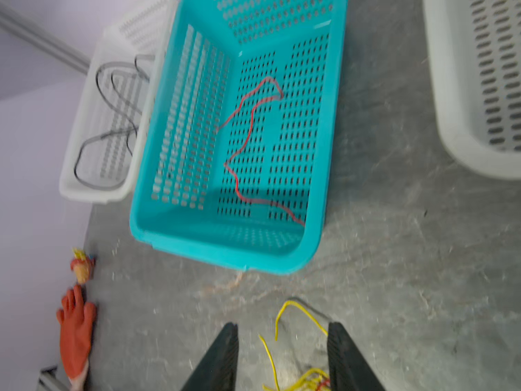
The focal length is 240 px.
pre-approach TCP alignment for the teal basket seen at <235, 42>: 7.4 centimeters left; 13.2 centimeters up
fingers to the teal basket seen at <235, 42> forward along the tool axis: 40.5 centimeters
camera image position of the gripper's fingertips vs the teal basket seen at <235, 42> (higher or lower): lower
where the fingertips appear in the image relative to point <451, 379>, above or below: above
